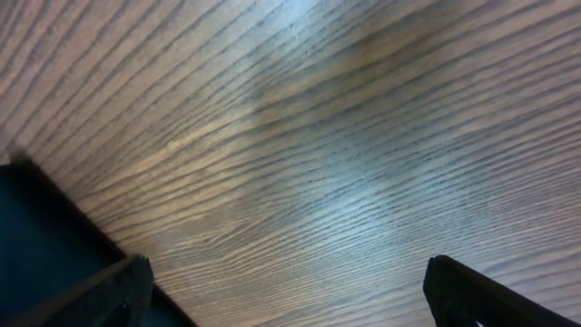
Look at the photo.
<question>What is the direct line distance between pixel (x=185, y=169) and pixel (x=280, y=143) in inches? Format: JSON</question>
<answer>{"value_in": 2.7}</answer>
<question>What is the direct line distance between pixel (x=252, y=262) and pixel (x=145, y=91) in inches? Format: JSON</question>
<answer>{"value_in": 5.5}</answer>
<question>What is the direct line distance between pixel (x=70, y=275) and pixel (x=123, y=240) in inches? Format: JSON</question>
<answer>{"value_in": 1.6}</answer>
